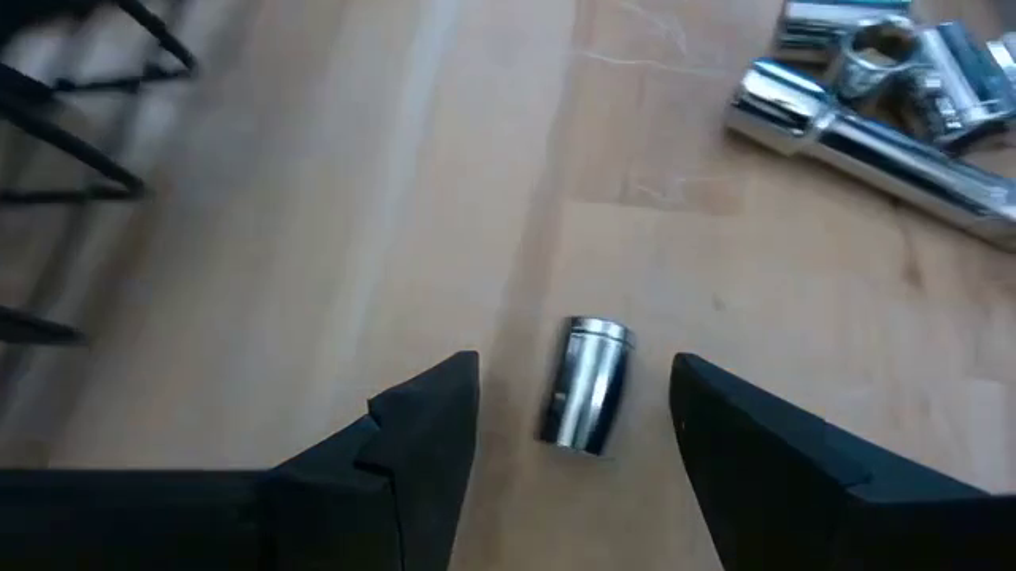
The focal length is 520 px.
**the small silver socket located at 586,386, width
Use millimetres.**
14 mm.

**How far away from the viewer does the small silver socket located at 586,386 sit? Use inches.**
4.0 in.

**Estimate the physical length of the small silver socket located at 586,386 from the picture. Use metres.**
0.027 m.

